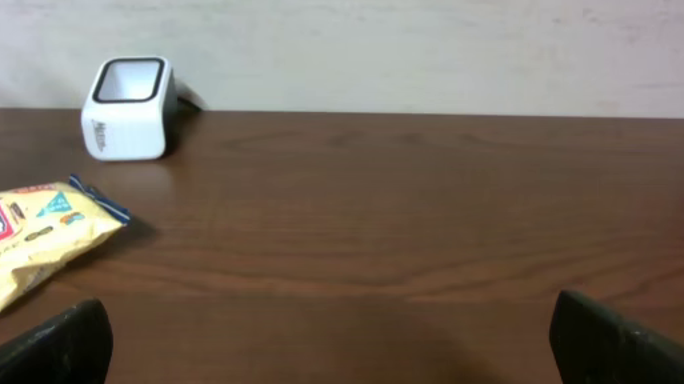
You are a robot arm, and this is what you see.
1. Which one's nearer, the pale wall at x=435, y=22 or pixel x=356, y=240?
pixel x=356, y=240
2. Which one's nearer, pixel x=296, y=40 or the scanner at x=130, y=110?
the scanner at x=130, y=110
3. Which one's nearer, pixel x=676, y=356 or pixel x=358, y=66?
pixel x=676, y=356
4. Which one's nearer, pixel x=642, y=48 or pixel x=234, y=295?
pixel x=234, y=295
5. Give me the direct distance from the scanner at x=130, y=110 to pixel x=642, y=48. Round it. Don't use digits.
sixty-two centimetres
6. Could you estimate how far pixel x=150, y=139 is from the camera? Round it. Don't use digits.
forty-five centimetres
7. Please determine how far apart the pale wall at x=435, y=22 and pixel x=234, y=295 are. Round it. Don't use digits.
forty centimetres
